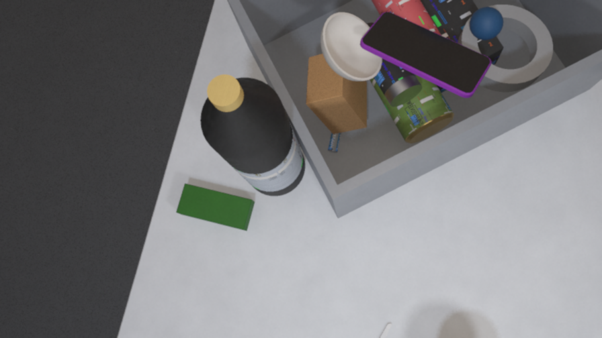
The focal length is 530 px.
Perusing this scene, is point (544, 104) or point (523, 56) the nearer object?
point (544, 104)

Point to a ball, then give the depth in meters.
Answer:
[486, 23], 0.650 meters

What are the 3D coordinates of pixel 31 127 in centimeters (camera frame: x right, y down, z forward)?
(-79.2, -12.4, 156.8)

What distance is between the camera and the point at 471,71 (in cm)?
63.0

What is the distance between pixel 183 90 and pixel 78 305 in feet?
2.161

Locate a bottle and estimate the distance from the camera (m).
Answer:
(252, 133), 0.518 m

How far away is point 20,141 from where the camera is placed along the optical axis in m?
1.562

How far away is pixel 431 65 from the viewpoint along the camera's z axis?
0.632m

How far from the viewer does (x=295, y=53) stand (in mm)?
808

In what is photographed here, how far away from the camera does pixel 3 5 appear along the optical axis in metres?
1.668

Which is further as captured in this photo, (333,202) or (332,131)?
(332,131)

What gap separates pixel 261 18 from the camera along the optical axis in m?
0.742

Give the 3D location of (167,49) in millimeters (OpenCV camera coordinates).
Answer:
(-395, -355, 1578)

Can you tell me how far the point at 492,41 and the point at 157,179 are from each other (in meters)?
1.041

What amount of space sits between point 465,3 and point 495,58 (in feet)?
0.278

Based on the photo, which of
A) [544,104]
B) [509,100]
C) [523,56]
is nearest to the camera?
[509,100]

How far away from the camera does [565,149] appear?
739mm

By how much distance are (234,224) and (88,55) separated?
1103 mm

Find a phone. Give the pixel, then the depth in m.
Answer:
(426, 54), 0.641 m

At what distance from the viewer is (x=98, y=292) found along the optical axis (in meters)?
1.442
